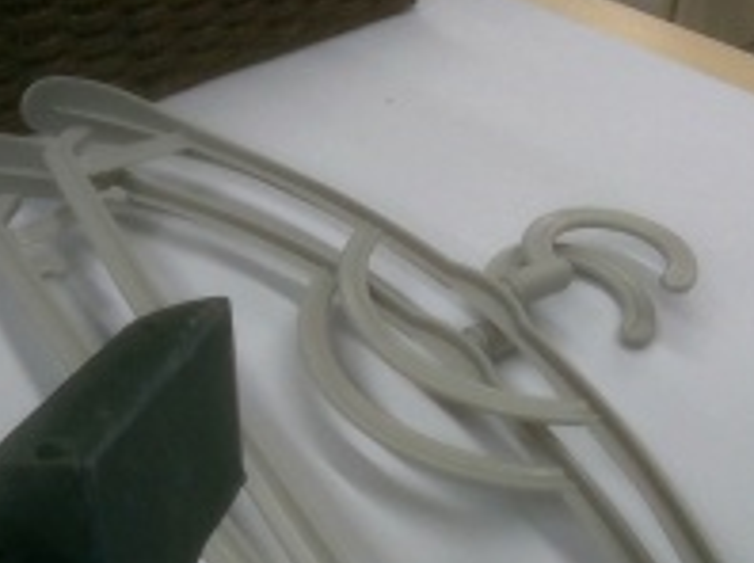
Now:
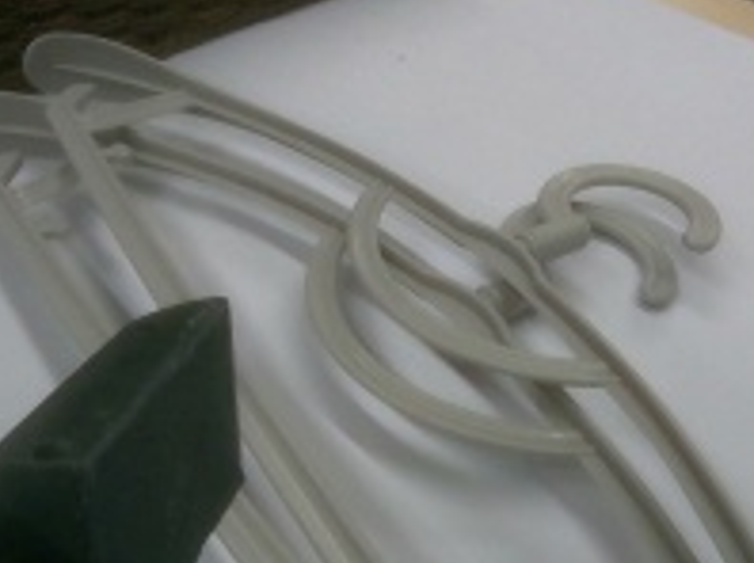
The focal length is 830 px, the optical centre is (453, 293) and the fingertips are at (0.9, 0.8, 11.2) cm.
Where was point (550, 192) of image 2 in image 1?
[533, 234]
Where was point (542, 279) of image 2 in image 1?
[525, 320]
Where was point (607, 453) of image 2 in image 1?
[588, 489]
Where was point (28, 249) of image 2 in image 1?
[26, 288]
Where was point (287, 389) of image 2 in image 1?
[280, 427]
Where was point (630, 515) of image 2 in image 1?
[610, 549]
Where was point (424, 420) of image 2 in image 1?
[413, 457]
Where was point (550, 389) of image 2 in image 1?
[534, 428]
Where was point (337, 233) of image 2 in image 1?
[327, 275]
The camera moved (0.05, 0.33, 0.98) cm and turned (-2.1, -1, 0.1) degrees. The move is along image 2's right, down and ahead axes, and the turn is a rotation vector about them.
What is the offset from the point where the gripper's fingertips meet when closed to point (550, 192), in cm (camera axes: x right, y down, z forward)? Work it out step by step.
Same point in image 1: (533, 234)
Lens distortion: small, but the point shifts too little to triangulate reliably
Depth by eye ≈ 30.2 cm
Right of the camera = (x − centre x) × depth ÷ focal length = (550 − 453) × 30.2 ÷ 830 = 3.5 cm
Down from the camera = (y − centre y) × depth ÷ focal length = (192 − 293) × 30.2 ÷ 830 = -3.7 cm
Offset = (right, down, depth) − fingertips = (3.5, -3.7, 30.2) − (0.9, 0.8, 11.2) = (2.6, -4.5, 19.0) cm
Between the fingers? no
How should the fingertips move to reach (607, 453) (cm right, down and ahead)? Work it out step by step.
Same point in image 1: (588, 489)
Lens distortion: small
Corrected for the turn = (588, 489) rotated by (2.1, 1, -0.1) degrees = (602, 457)
Disparity in x = 602 − 607 = -5 px, too small to triangulate
Depth by eye ≈ 22.1 cm
Right of the camera = (x − centre x) × depth ÷ focal length = (607 − 453) × 22.1 ÷ 830 = 4.1 cm
Down from the camera = (y − centre y) × depth ÷ focal length = (453 − 293) × 22.1 ÷ 830 = 4.3 cm
Offset = (right, down, depth) − fingertips = (4.1, 4.3, 22.1) − (0.9, 0.8, 11.2) = (3.2, 3.5, 10.9) cm
Between the fingers? no
